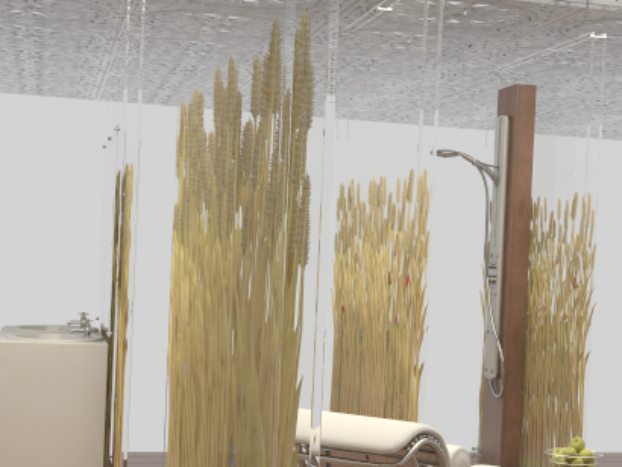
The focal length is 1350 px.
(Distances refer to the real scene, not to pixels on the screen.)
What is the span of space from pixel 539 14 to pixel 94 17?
299 centimetres

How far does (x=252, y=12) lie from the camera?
2549 millimetres

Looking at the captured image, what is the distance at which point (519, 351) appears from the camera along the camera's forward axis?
8142 mm

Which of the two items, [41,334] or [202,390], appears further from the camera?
[41,334]

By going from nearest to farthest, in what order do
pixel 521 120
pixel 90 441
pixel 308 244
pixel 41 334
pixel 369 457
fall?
pixel 308 244 → pixel 369 457 → pixel 90 441 → pixel 41 334 → pixel 521 120

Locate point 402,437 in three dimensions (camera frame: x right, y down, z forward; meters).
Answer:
(0.27, 0.61, 3.98)

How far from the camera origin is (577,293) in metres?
7.38

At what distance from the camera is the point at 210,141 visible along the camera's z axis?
3131 millimetres

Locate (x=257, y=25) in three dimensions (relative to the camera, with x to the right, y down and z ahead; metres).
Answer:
(-0.09, -0.38, 2.49)

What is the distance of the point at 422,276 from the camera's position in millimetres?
6182

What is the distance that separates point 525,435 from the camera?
26.5 ft

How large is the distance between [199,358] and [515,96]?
535 cm

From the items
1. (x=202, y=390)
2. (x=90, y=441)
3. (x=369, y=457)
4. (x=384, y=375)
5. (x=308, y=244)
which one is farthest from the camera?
(x=90, y=441)

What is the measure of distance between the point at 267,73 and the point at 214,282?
0.72m

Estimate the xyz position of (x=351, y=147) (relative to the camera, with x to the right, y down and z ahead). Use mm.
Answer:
(226, -472, 7478)

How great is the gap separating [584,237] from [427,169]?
61.1 inches

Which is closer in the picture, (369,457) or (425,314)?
(369,457)

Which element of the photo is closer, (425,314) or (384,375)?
(425,314)

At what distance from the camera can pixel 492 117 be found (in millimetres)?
9017

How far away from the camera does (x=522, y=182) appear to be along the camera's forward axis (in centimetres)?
815

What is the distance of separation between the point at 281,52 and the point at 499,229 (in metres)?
6.12

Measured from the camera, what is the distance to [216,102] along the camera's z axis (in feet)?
10.0

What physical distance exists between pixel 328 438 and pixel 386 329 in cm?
245
